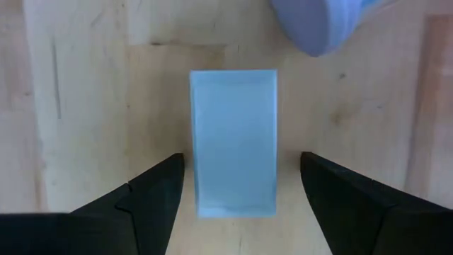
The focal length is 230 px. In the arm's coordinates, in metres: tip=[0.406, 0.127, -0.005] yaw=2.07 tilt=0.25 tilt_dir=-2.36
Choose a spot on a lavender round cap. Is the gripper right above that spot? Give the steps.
Lavender round cap: at (318, 22)
Where the gripper would land: (247, 164)
Offset right in the picture ≈ 0.021 m
Offset up in the picture ≈ 0.055 m
Picture right, in the arm's axes = (cos(yaw), sin(yaw)) = (cos(2.07), sin(2.07)) = (-0.479, 0.878)
Picture up, in the arm's axes = (-sin(yaw), cos(yaw)) = (-0.878, -0.479)
Move = offset right * picture right + offset up * picture up = 0.021 * (-0.479, 0.878) + 0.055 * (-0.878, -0.479) = (-0.058, -0.008) m
Goal = tip + move = (0.406, 0.127) + (-0.058, -0.008) = (0.348, 0.119) m
Length of the move = sqrt((-0.058)^2 + (-0.008)^2) = 0.059 m
Lined up (within 0.02 m)? 0.059 >= 0.02, so no
